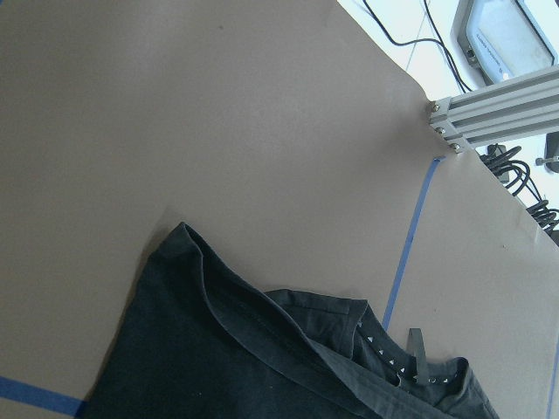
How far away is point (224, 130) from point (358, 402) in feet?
0.89

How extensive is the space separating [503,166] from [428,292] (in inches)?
13.16

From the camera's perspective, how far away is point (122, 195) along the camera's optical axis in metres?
0.27

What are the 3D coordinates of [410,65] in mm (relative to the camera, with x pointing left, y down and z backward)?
(-205, -228, -634)

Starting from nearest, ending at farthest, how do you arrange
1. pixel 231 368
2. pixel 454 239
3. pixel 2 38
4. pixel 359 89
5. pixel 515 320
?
1. pixel 2 38
2. pixel 231 368
3. pixel 359 89
4. pixel 454 239
5. pixel 515 320

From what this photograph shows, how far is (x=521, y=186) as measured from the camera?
61.7 cm

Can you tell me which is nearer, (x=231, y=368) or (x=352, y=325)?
(x=231, y=368)

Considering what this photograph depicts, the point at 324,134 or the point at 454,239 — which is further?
the point at 454,239

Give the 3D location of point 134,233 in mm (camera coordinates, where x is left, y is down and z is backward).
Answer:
(97, 15, -273)

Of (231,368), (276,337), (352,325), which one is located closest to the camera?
(231,368)

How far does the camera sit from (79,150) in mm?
256

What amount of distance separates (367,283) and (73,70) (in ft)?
0.99

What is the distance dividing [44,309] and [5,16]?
0.573 ft

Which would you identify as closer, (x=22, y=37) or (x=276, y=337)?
(x=22, y=37)

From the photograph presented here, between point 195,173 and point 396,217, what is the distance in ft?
0.75

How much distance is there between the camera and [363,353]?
0.38m

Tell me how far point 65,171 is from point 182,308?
0.384 feet

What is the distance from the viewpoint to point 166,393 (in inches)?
10.67

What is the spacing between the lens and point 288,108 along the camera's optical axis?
35.5 centimetres

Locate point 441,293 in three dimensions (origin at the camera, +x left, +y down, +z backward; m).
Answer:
(-0.184, 0.093, -0.463)

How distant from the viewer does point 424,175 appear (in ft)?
1.51

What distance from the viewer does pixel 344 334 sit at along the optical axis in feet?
1.20

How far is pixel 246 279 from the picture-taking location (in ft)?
1.05
